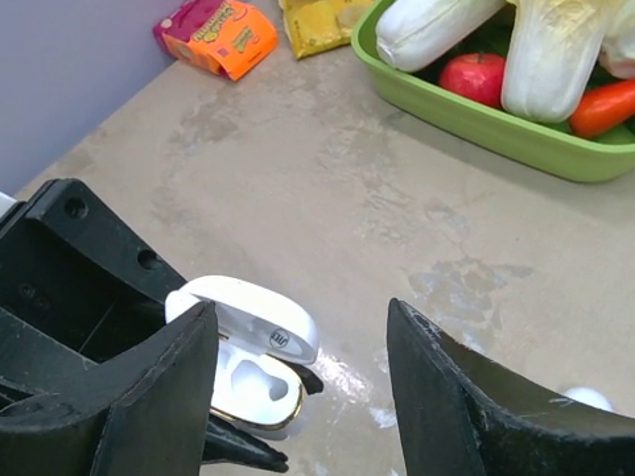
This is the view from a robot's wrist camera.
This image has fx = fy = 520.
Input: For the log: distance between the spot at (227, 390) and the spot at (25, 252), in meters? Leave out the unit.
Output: 0.090
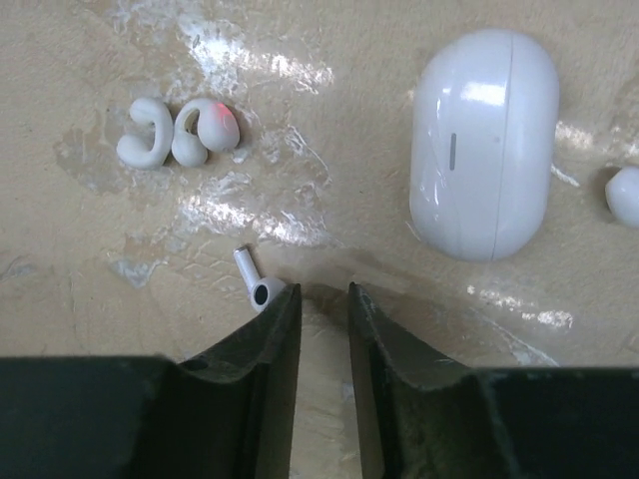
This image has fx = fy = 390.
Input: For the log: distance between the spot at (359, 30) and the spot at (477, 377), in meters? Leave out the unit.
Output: 0.129
